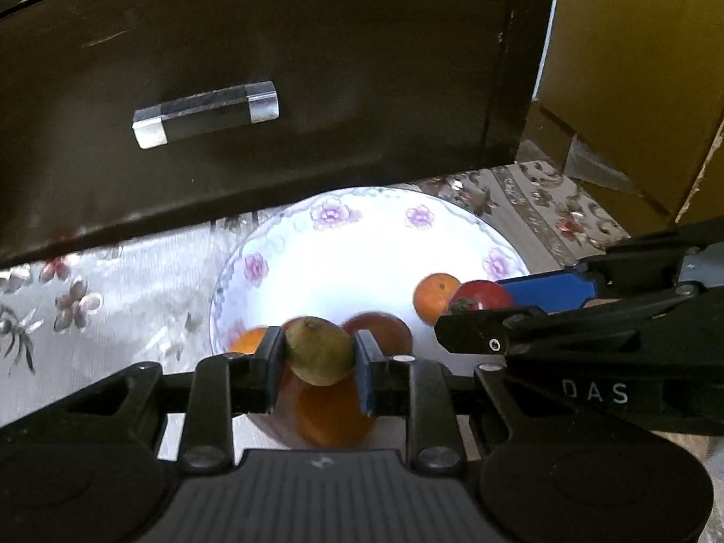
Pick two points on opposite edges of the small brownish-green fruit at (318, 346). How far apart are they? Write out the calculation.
True size: about 2.5 cm
Edges: (315, 317), (324, 386)
Size in the image = sqrt((324 - 315)^2 + (386 - 317)^2) = 70 px
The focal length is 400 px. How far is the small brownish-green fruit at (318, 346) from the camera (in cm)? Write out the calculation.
Depth = focal length * true size / size in the image = 400 * 2.5 / 70 = 14.3 cm
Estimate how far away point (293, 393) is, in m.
0.159
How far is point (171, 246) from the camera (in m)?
0.271
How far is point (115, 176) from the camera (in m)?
0.244
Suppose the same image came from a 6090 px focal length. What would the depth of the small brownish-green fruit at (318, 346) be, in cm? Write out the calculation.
Depth = focal length * true size / size in the image = 6090 * 2.5 / 70 = 217.5 cm
